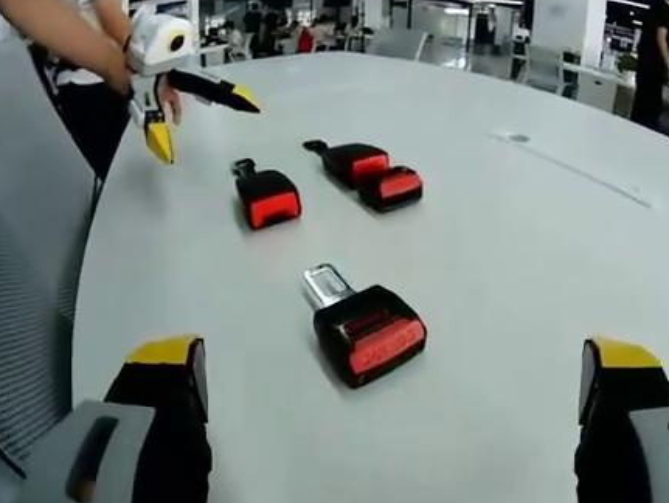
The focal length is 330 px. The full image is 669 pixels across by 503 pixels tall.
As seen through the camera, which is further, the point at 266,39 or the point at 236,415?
the point at 266,39

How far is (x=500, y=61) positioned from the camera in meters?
4.075

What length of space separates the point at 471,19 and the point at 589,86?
119.32 inches

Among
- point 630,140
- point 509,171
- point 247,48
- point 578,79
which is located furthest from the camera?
point 247,48

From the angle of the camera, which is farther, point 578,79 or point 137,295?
point 578,79

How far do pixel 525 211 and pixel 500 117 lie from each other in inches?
15.32

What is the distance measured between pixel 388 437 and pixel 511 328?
0.108 meters

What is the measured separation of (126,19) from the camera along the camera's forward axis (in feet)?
0.857

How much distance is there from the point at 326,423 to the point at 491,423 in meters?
0.084

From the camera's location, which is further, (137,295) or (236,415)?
(137,295)

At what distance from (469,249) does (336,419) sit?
17.7cm

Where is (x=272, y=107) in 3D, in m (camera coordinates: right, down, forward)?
(-0.139, -0.299, 0.646)

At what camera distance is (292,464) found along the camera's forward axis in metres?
0.134

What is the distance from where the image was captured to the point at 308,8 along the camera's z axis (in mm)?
5292

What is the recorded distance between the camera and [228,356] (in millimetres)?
187

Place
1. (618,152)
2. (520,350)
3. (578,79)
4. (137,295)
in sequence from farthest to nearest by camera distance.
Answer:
1. (578,79)
2. (618,152)
3. (137,295)
4. (520,350)

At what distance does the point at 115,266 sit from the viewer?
254 mm

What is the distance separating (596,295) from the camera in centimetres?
19.8

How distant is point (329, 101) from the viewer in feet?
2.199

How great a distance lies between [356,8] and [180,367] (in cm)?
659.2

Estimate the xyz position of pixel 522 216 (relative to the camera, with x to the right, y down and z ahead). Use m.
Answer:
(0.189, -0.031, 0.293)

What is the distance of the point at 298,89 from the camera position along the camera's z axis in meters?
0.787

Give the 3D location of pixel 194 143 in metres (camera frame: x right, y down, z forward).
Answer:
(-0.242, -0.173, 0.502)
